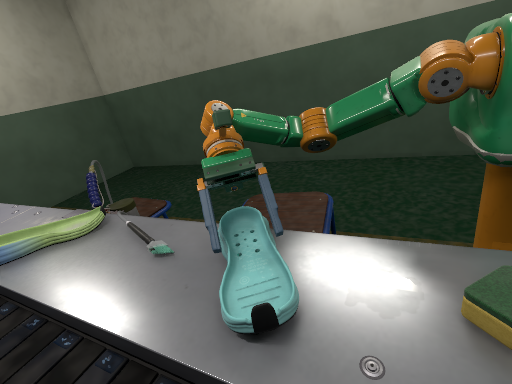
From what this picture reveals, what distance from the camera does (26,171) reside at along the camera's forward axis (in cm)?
307.2

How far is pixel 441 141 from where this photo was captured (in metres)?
2.325

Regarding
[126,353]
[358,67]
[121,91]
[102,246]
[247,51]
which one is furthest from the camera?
[121,91]

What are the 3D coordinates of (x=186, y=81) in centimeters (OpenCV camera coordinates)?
(-81.3, -129.3, 315.5)

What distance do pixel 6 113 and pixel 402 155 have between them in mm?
4106

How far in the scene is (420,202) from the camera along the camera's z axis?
1793 mm

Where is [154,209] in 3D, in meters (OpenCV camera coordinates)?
(-0.541, 0.093, 1.436)

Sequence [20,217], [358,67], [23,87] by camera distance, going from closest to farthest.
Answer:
[20,217] → [358,67] → [23,87]

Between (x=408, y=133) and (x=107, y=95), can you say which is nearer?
(x=408, y=133)

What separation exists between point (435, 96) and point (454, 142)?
237.0 cm

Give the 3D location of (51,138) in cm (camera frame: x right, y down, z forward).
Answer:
(-249.1, -65.2, 328.4)

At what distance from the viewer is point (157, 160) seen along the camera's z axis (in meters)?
3.994

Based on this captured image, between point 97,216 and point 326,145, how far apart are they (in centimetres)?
52.5

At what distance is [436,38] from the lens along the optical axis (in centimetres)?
203.4

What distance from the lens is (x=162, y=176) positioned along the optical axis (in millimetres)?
3507

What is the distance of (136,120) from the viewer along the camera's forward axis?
380.2 cm

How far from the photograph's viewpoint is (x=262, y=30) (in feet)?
8.338

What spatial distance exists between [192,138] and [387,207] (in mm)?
2539

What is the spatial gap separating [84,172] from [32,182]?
60.1cm

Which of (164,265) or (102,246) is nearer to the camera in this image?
(164,265)

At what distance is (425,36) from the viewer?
2056mm

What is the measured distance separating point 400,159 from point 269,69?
4.986 ft

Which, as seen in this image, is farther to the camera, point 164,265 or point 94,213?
point 94,213
